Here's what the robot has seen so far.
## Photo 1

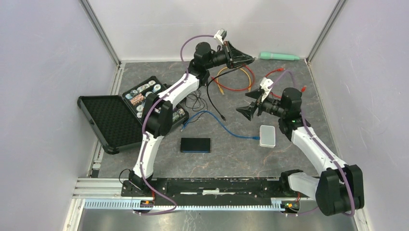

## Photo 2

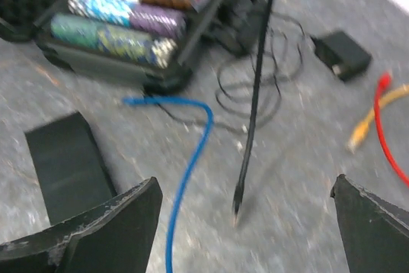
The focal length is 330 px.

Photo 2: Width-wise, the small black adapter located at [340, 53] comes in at 5 centimetres.
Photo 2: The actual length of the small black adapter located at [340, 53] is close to 8 centimetres.
